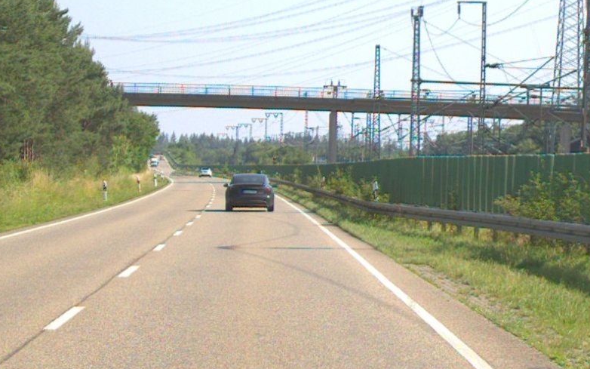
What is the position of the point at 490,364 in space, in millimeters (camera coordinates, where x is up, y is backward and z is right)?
(-1396, -20098, 1523)

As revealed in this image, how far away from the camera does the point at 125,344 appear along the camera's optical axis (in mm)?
22311

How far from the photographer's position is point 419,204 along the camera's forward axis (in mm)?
65522

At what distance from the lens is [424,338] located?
2337 centimetres

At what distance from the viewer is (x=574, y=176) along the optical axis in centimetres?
4836

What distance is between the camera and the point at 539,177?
51986 millimetres

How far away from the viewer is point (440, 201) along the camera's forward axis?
63.8m

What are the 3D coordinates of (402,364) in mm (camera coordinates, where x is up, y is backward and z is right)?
(-1394, -20195, 841)

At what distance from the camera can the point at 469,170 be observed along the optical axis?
59845 mm

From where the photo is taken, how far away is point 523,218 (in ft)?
171

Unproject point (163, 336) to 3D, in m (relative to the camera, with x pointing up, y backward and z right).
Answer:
(-1.37, -23.46, -1.19)

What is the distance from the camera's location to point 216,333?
2383 cm
